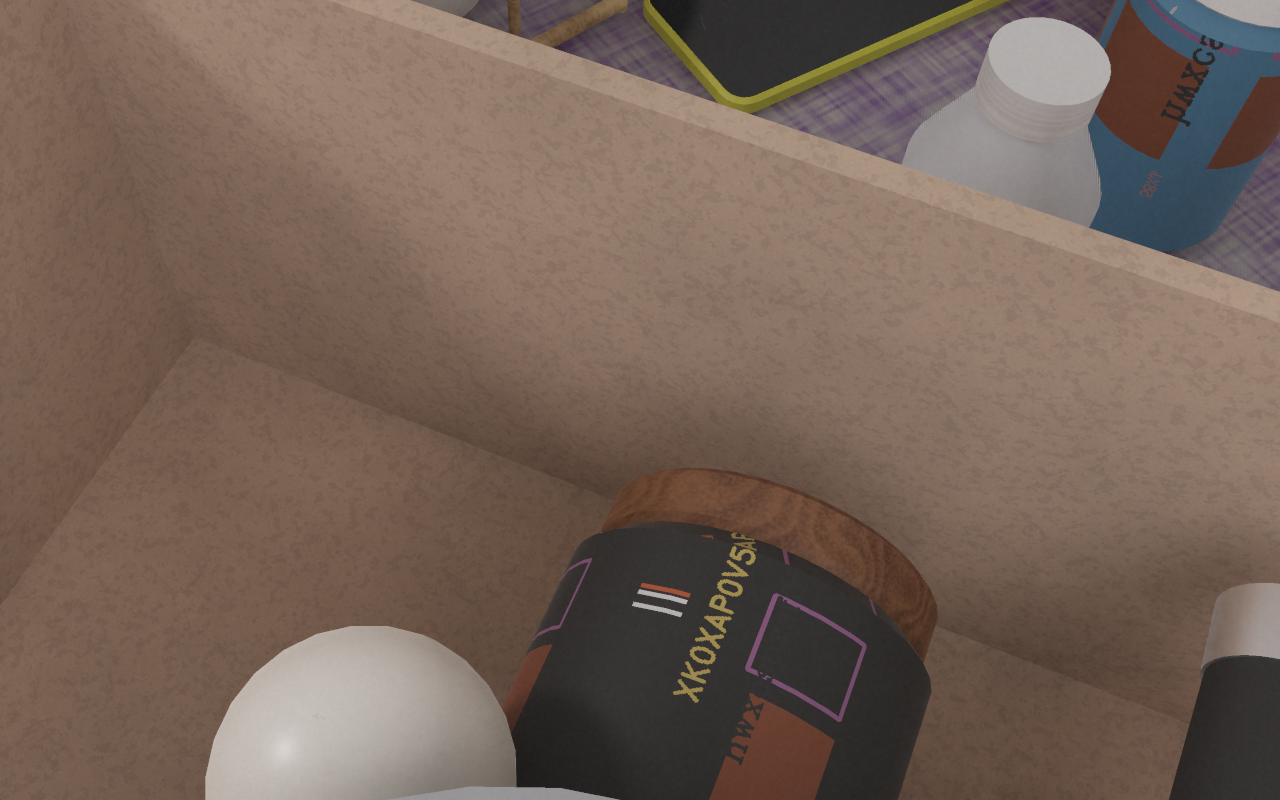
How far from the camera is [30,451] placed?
0.378 m

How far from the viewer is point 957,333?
0.296m

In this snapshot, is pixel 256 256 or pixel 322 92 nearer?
pixel 322 92

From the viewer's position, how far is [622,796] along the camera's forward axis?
0.870 ft

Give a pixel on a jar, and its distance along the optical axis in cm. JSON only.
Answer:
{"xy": [726, 651], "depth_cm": 27.9}

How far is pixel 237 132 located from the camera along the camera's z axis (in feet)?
1.121

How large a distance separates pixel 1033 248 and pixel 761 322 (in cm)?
7.2

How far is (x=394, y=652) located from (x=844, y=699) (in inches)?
3.67

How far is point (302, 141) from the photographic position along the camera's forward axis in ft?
1.096

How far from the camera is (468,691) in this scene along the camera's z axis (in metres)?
0.252

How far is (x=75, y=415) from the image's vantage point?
393 mm

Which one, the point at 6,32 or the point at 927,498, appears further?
the point at 927,498

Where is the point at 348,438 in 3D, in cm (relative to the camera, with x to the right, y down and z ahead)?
(-8.9, 1.2, 42.6)

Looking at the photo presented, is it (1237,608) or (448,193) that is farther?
(448,193)

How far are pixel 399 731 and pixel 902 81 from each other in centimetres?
36.5

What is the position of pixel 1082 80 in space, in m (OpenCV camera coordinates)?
(0.107, -0.077, 0.337)

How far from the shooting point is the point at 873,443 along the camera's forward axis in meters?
0.342

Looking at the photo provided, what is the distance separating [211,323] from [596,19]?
19.2cm
